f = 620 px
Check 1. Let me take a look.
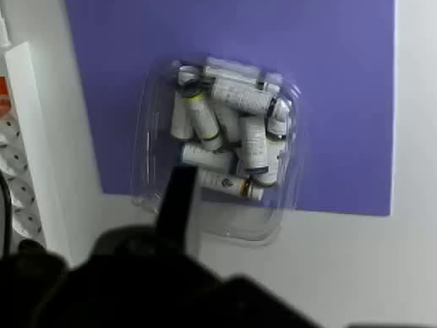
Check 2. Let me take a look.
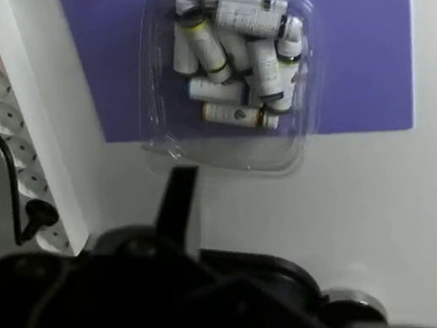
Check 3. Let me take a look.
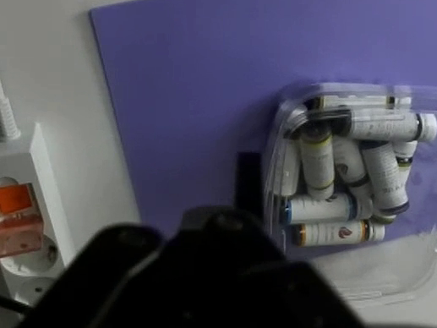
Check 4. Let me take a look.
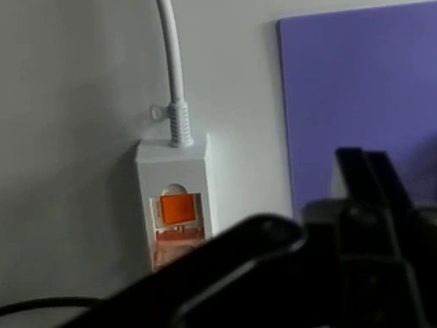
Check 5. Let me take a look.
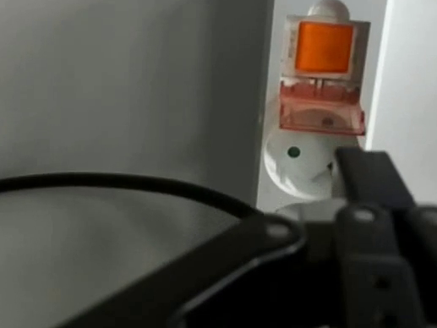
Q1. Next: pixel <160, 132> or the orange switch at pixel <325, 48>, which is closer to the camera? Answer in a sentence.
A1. The orange switch at pixel <325, 48> is nearer.

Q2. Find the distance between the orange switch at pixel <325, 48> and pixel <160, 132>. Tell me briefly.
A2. Best guess: 0.100 m.

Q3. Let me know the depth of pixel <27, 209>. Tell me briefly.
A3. Close to 0.334 m.

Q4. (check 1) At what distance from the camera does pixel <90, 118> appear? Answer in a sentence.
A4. That's 0.693 m.

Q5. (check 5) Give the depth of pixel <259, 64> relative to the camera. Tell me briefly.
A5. Approximately 0.289 m.

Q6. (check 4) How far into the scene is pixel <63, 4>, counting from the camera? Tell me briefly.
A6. Maybe 0.398 m.

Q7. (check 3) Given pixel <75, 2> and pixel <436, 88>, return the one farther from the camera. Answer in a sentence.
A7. Pixel <436, 88> is farther.

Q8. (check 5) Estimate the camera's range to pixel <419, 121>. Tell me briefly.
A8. 0.291 m from the camera.

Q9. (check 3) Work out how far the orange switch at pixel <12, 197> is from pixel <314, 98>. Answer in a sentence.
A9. They're about 0.226 m apart.

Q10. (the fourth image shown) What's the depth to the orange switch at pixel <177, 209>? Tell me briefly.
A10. Roughly 0.415 m from the viewpoint.

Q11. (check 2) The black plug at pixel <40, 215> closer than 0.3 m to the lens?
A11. Nope.

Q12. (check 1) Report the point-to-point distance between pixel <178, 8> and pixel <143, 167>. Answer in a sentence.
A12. My estimate is 0.194 m.

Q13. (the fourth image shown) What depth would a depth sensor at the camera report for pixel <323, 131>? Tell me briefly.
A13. 0.429 m or so.

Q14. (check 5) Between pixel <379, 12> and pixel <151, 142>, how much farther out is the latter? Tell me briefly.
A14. Close to 0.077 m.

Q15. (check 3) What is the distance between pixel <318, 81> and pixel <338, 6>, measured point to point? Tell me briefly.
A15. Around 0.060 m.

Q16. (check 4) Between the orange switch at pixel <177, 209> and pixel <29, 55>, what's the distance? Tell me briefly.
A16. 0.141 m or so.

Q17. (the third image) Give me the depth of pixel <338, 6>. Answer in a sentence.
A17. Pixel <338, 6> sits about 0.445 m away.

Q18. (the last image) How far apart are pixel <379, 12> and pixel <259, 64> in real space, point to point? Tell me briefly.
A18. Best guess: 0.071 m.

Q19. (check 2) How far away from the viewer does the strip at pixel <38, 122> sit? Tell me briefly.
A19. Looks like 0.674 m.

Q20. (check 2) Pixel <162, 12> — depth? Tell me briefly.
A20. 0.589 m.

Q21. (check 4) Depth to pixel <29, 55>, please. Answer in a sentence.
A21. That's 0.412 m.

